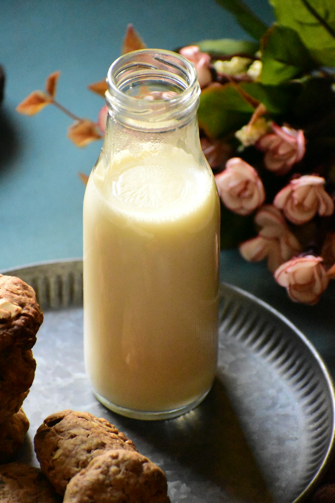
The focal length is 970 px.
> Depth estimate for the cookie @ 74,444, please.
37.0 centimeters
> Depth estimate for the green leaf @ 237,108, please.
49.1 centimeters
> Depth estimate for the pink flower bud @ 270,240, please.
49.1 centimeters
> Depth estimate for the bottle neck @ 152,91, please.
40.2 centimeters
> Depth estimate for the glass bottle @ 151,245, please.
38.6 centimeters
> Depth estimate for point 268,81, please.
49.0 centimeters
